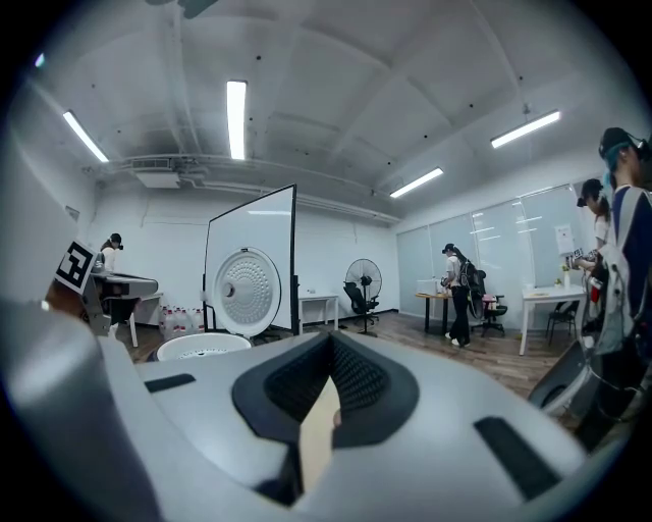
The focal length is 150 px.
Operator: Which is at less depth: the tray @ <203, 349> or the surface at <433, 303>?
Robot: I'd say the tray @ <203, 349>.
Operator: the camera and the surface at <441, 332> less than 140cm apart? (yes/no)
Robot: no
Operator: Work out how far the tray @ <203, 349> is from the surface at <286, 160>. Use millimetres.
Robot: Somewhere around 3856mm.
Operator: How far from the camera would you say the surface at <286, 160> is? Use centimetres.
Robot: It's roughly 315.8cm from the lens.
